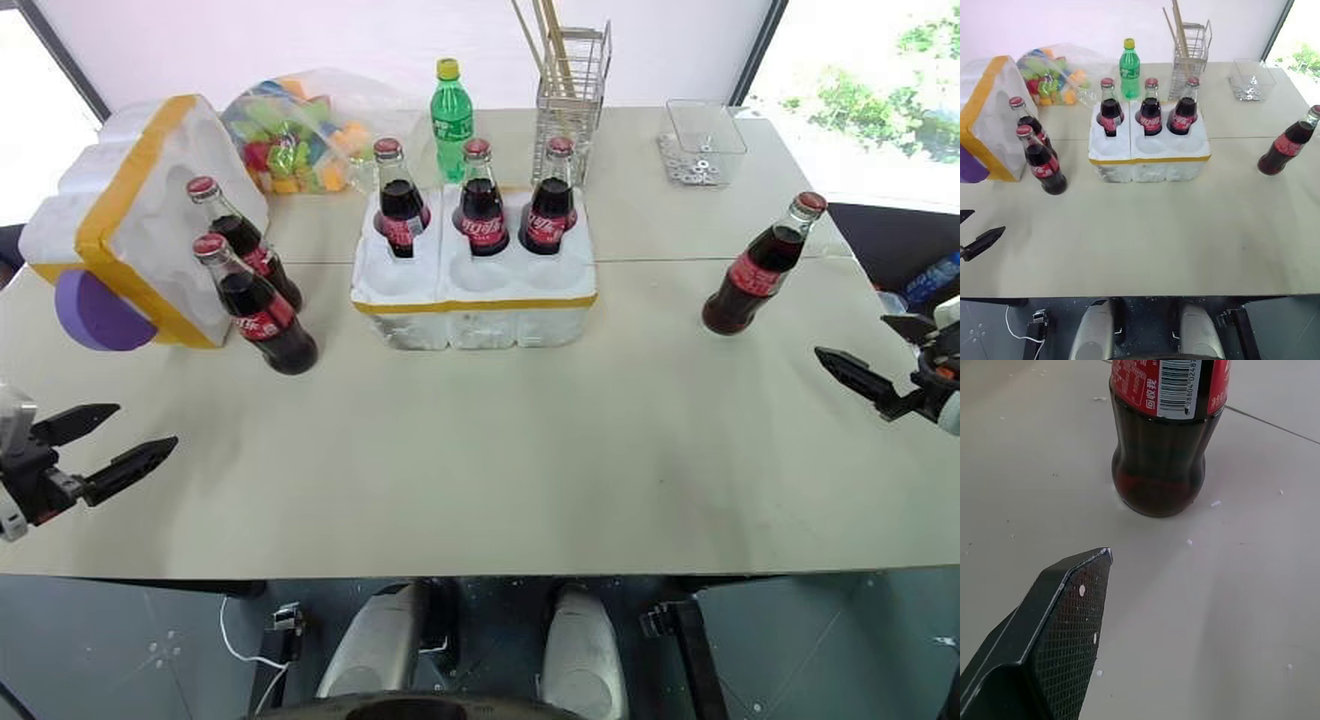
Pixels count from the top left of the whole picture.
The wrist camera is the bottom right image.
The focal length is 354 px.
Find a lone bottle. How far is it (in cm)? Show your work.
Location: (1164, 424)
Endpoints: (1113, 411), (1216, 424)
Size in pixels = √((1216 − 1113)² + (424 − 411)²) = 104 px
Actual size ≈ 5.0 cm
Depth = focal length × actual size / size in pixels = 354 × 5.0 / 104 = 17.0 cm
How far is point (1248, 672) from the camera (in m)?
0.18
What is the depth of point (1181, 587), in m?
0.20
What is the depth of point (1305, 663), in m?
0.19
